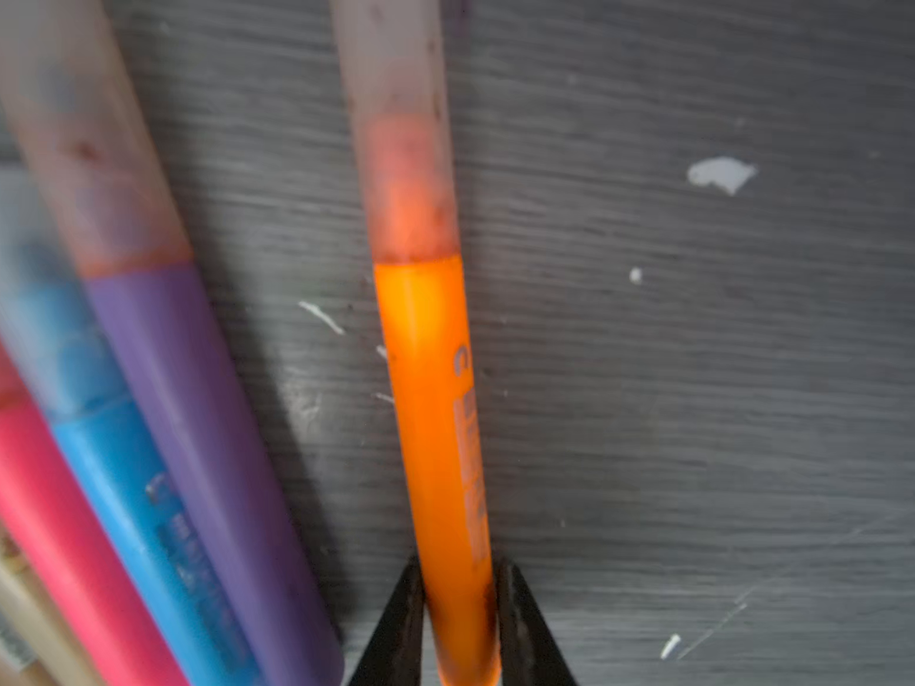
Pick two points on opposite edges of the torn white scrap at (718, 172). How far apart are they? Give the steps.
Actual span ≈ 1.1 cm
Edge pixels: (691, 165), (747, 181)
Span in the image = sqrt((747 - 691)^2 + (181 - 165)^2) = 58 px
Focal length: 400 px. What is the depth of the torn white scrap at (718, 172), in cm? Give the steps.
Distance = focal length * actual span / span in the image = 400 * 1.1 / 58 = 7.6 cm
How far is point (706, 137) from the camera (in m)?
0.071
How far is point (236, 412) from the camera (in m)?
0.073
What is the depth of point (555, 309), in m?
0.079
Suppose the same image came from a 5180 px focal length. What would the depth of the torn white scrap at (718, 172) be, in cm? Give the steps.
Distance = focal length * actual span / span in the image = 5180 * 1.1 / 58 = 98.2 cm
